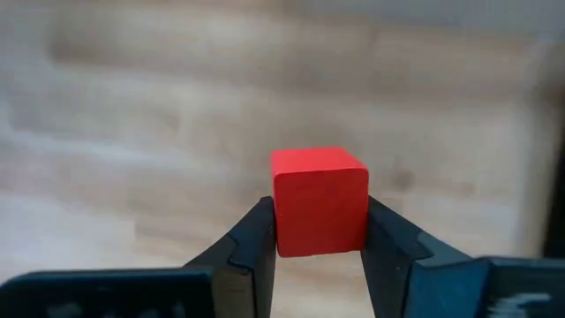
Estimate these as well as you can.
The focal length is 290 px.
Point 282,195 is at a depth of 8.6 centimeters.
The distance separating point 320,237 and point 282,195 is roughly 1.8 centimeters.
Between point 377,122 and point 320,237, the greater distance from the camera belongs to point 377,122.
